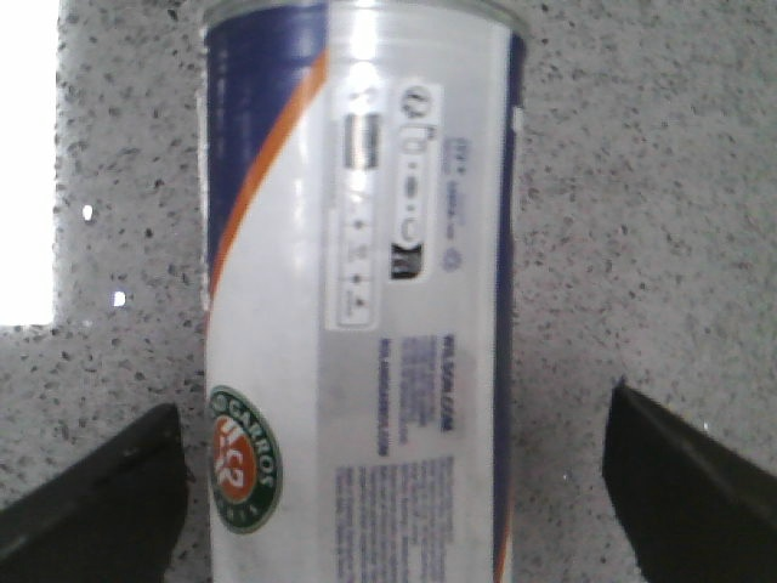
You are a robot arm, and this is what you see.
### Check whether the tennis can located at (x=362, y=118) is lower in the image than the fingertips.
no

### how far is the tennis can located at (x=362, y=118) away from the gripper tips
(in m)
~0.063 m

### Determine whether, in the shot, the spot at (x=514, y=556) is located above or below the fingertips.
below

